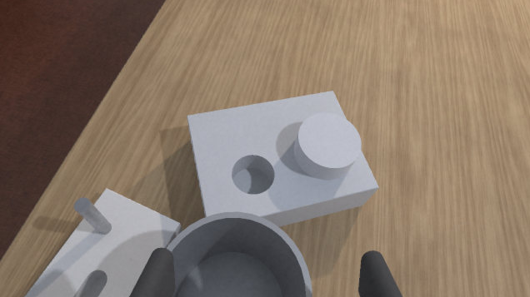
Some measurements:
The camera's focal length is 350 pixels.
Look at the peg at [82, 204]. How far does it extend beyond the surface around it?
4.3 cm.
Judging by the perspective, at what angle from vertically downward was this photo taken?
29°.
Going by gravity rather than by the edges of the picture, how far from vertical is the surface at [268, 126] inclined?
90°.
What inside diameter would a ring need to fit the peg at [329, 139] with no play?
4.2 cm.
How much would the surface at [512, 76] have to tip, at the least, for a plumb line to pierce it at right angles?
0°.
